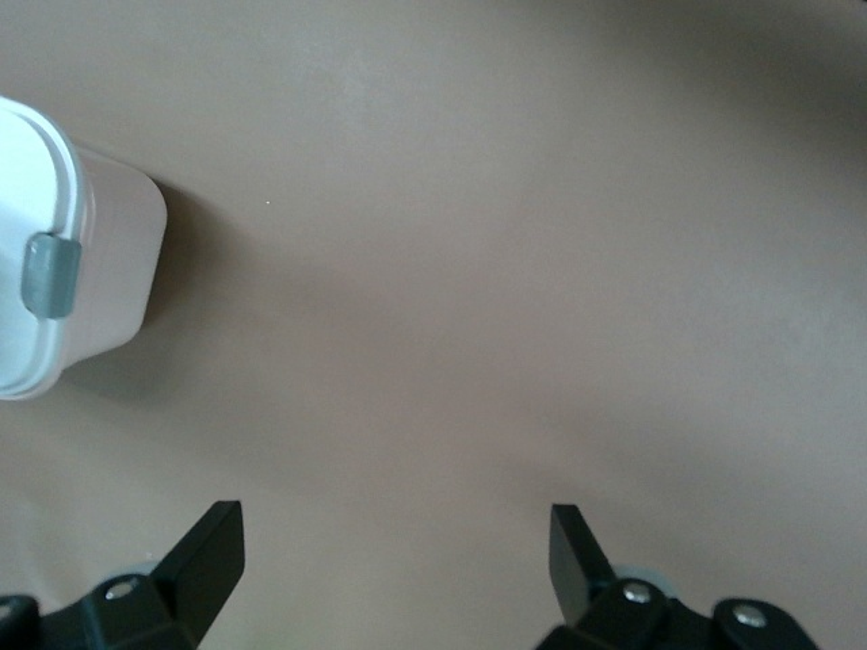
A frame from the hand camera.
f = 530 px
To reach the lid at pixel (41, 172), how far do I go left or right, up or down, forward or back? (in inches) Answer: left by 11; up by 6; forward by 10
